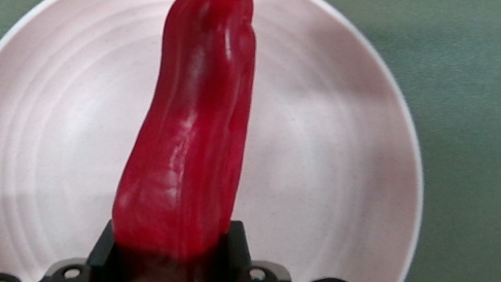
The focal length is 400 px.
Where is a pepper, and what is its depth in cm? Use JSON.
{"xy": [174, 200], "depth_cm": 11.7}
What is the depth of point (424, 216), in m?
0.195
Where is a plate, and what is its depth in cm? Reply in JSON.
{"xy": [56, 105], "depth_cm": 18.0}
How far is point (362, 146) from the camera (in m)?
0.179
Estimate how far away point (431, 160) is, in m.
0.192
